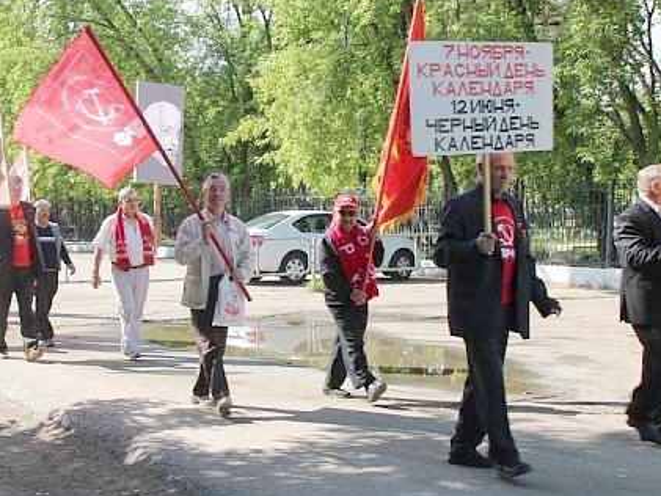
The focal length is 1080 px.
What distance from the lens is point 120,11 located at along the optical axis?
35807 millimetres

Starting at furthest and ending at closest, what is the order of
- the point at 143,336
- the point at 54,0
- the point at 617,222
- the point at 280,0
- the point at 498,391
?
1. the point at 54,0
2. the point at 280,0
3. the point at 143,336
4. the point at 617,222
5. the point at 498,391

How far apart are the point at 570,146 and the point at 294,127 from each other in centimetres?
645

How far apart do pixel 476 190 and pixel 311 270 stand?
15.7m

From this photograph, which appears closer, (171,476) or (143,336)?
(171,476)

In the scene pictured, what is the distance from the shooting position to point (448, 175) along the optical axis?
26001 millimetres

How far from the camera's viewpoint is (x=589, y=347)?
40.6ft

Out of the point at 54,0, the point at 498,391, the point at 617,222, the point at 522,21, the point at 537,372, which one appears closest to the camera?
the point at 498,391

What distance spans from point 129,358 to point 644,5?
13542mm

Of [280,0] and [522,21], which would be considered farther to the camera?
[280,0]

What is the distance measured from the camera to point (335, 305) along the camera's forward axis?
877 cm

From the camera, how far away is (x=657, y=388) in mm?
7252

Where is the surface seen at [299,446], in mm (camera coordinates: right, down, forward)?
(-207, 1306, 7062)

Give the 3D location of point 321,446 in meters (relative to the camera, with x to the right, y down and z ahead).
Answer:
(-0.06, 1.31, 7.07)

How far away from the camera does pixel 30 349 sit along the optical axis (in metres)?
11.0

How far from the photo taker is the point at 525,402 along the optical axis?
9.00 meters

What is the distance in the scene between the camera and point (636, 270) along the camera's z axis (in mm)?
7241

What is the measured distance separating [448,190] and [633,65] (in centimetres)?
594

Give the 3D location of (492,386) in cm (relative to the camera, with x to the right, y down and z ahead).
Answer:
(91, 78, 606)

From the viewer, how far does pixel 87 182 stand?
1542 inches

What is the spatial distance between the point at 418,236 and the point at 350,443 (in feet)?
57.0

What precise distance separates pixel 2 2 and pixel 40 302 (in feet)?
88.6
